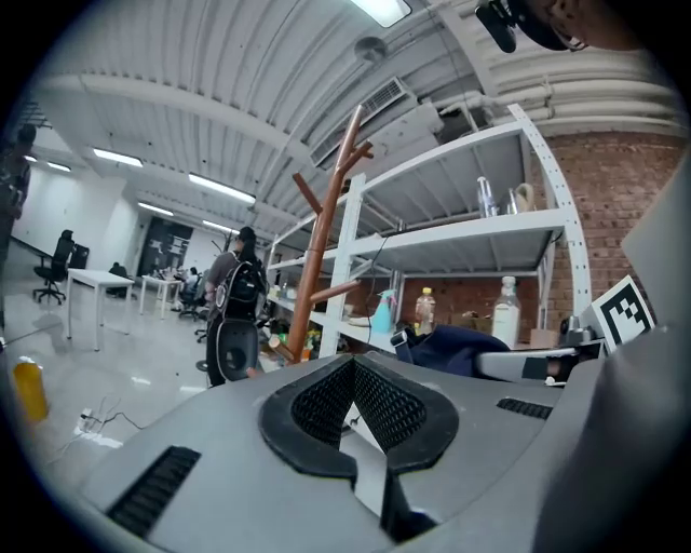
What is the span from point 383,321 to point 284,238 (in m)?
1.93

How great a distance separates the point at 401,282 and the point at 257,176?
2.89 m

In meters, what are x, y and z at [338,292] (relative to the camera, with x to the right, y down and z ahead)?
(-0.017, 0.032, 0.291)

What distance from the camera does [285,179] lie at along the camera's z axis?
2466 mm

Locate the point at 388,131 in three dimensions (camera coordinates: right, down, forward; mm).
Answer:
(342, -1227, 1110)

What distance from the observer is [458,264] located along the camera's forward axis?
2.689 ft

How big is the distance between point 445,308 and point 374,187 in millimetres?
927

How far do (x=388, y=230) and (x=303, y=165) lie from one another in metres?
1.68

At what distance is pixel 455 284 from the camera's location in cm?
100.5

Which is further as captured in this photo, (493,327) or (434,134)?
(434,134)

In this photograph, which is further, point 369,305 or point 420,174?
point 369,305

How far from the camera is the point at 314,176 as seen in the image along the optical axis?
232.4 centimetres

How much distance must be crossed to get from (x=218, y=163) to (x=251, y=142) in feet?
3.14

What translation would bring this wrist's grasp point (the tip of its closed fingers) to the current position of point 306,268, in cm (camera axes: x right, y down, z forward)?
(-8.5, -6.5, 18.2)

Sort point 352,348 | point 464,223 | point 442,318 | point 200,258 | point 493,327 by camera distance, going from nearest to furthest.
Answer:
point 493,327
point 464,223
point 442,318
point 352,348
point 200,258

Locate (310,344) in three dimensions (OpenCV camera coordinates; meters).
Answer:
(-0.351, 0.648, 1.431)

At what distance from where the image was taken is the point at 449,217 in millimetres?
1063

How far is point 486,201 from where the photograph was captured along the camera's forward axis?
48.0cm

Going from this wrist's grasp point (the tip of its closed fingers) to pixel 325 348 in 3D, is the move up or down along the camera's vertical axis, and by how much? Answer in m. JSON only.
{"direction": "down", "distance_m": 0.358}

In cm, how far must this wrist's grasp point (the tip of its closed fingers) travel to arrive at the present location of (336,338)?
78.8

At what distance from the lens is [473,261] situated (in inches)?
28.26

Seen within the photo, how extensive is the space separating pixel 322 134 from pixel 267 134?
2.072 ft

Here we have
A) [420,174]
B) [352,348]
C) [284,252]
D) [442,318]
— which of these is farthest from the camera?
[284,252]

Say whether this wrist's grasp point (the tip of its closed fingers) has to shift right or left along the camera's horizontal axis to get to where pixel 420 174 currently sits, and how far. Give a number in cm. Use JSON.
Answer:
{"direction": "right", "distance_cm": 37.2}

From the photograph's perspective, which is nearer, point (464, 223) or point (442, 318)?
point (464, 223)

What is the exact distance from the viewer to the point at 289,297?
6.744 ft

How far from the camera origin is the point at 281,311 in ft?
9.24
